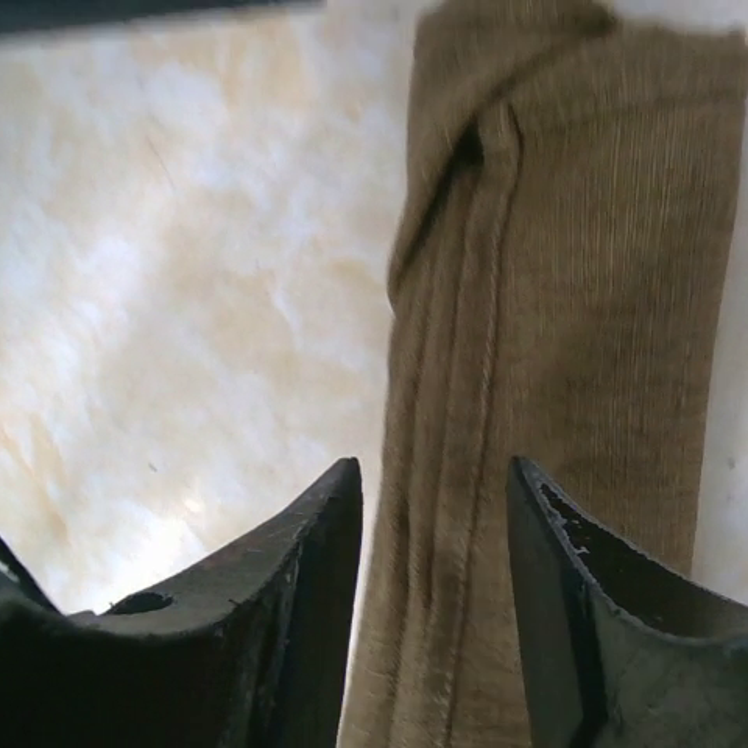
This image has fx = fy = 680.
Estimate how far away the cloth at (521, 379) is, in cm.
17.7
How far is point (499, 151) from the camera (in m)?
0.168
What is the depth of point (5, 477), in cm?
26.1
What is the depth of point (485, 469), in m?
0.179
